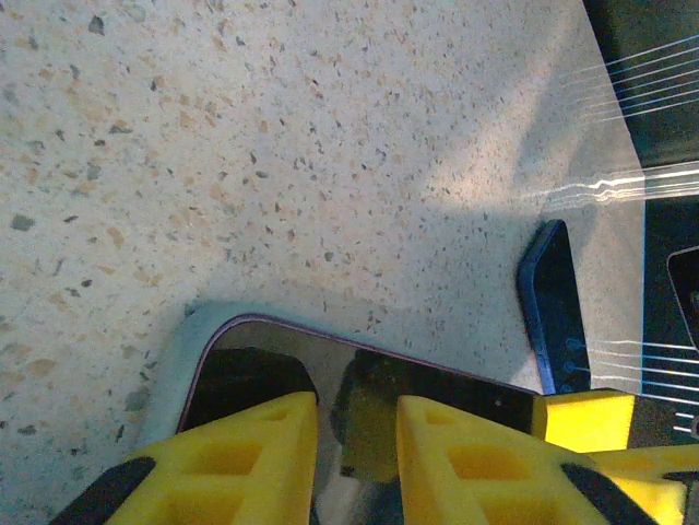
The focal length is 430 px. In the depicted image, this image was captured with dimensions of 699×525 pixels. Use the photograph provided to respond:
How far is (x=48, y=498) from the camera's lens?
74 mm

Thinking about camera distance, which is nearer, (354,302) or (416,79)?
(354,302)

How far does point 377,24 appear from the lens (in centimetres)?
14.7

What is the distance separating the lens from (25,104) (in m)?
0.072

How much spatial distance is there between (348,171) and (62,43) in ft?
0.257

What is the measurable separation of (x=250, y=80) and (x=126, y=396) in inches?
3.09

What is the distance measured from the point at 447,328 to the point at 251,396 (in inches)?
4.18

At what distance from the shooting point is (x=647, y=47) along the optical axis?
17.65 inches

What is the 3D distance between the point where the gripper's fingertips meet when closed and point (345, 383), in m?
0.018

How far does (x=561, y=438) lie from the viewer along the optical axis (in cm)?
17.1

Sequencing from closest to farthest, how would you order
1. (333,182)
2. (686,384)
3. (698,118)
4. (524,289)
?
(333,182)
(524,289)
(698,118)
(686,384)

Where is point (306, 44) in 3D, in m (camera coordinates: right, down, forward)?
(-0.012, -0.062, 0.121)

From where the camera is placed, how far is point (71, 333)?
0.077 m

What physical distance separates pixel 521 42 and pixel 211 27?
0.218 m

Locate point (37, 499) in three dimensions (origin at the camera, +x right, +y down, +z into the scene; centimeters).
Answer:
(-5.4, 4.1, 7.3)

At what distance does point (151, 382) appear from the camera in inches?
3.44

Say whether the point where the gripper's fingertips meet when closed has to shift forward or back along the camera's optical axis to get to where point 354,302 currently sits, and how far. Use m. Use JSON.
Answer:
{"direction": "forward", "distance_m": 0.042}

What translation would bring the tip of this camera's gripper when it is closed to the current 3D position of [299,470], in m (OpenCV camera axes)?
(-0.010, 0.001, -0.021)

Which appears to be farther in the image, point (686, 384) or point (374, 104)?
point (686, 384)

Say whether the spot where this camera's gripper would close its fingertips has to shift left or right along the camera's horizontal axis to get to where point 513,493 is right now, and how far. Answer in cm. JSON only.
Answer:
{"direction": "right", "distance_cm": 2.1}

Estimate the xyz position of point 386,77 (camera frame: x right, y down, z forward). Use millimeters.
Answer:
(13, -65, 150)

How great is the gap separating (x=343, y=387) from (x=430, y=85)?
126 millimetres

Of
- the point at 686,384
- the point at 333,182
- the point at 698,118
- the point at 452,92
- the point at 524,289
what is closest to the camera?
the point at 333,182

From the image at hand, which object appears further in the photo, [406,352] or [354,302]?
[406,352]

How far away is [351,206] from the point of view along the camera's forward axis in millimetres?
135

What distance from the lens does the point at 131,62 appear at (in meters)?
0.086

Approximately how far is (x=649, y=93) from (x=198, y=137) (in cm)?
60.0
